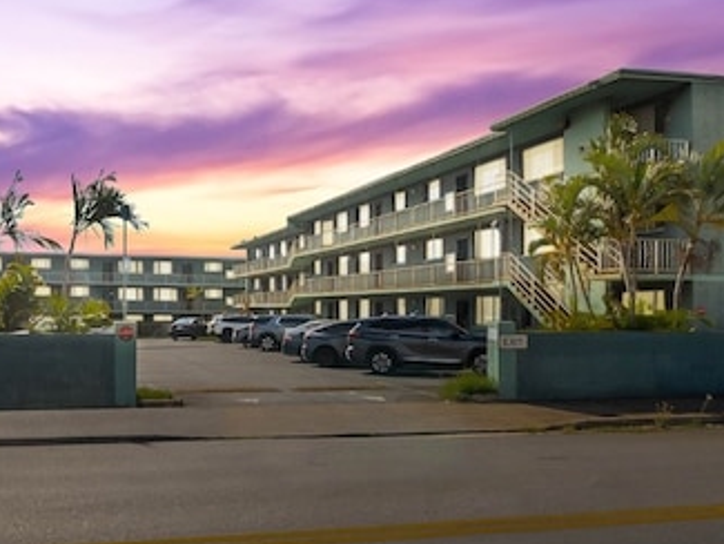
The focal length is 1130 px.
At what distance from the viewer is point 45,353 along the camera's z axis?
1980cm

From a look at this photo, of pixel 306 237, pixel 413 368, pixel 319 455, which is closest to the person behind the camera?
pixel 319 455

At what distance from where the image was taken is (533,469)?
13.1 metres

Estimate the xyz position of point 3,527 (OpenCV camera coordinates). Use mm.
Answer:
(-2932, 2080, 9307)

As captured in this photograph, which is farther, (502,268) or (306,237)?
(306,237)

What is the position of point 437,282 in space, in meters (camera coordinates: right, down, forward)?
(3.08, 0.39, 46.67)

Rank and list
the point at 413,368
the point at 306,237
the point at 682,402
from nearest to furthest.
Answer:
the point at 682,402 → the point at 413,368 → the point at 306,237

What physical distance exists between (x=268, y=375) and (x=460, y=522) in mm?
20147

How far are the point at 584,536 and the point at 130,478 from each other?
5350mm

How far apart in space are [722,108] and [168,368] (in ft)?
56.7

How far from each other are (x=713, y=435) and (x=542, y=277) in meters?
16.2

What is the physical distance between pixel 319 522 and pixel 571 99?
89.0 ft

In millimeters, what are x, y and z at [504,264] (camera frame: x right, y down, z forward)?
(4721, -275, 37954)

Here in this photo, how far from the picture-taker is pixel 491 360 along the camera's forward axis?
22.1m

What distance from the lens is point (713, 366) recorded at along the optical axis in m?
23.0

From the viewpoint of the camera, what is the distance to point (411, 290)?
4986 cm

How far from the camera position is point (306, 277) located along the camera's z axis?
74.4 m

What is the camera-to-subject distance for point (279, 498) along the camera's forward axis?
10867 mm

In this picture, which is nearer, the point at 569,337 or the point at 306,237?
the point at 569,337

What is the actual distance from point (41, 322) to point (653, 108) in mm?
18780

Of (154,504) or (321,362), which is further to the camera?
(321,362)

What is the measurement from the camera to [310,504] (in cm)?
1045

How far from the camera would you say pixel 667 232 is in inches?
1255
